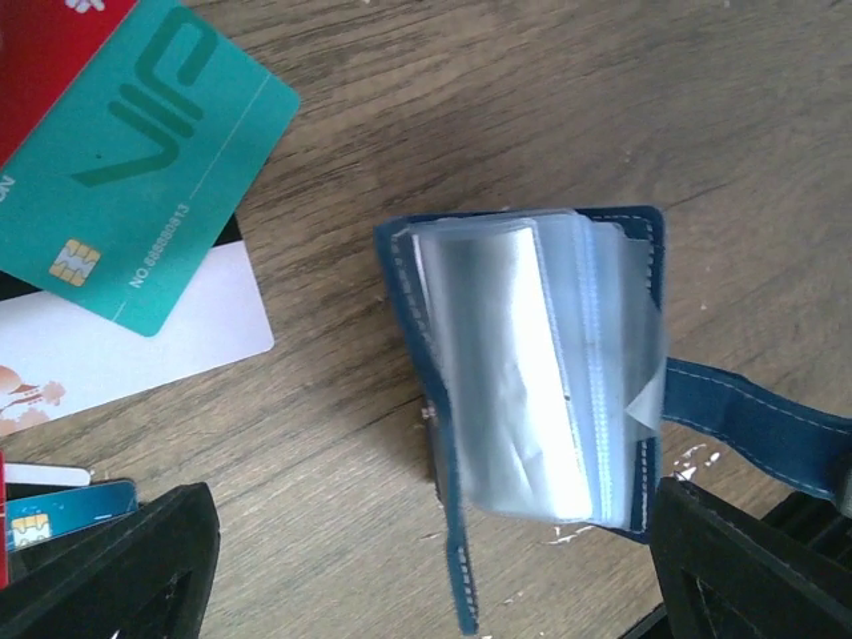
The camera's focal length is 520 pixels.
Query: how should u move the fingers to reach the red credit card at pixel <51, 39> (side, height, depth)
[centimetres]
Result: 9.6 centimeters left / 8.2 centimeters up / 7.6 centimeters forward.
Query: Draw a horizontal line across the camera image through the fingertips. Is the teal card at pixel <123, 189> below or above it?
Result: Above.
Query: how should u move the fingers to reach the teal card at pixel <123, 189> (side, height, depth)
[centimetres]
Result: 8.6 centimeters left / 4.5 centimeters up / 7.3 centimeters forward.
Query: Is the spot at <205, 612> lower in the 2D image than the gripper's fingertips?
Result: Yes.
